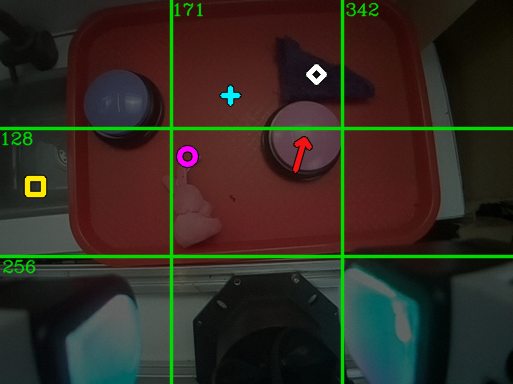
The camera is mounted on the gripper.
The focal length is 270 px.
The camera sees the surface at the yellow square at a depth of 323 mm.
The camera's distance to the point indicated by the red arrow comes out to 302 mm.
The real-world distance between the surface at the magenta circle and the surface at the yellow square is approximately 209 mm.
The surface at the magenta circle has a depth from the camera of 323 mm.
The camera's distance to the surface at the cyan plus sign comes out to 333 mm.
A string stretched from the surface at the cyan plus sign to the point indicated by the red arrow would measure 110 mm.
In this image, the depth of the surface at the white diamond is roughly 331 mm.
